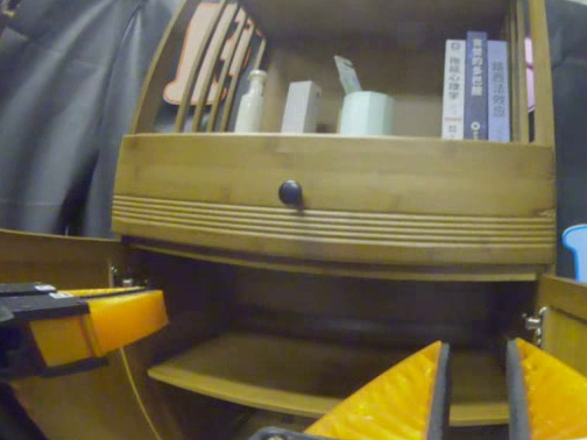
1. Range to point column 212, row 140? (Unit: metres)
About 0.450 metres.
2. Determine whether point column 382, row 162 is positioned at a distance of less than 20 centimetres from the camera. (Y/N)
N.
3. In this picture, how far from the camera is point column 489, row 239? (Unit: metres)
The depth is 0.327 metres.
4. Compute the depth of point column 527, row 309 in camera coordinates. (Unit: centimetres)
Point column 527, row 309 sits about 36.5 centimetres away.
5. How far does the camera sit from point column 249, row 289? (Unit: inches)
It's roughly 33.3 inches from the lens.
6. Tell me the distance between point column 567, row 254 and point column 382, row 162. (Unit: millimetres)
I get 552 millimetres.
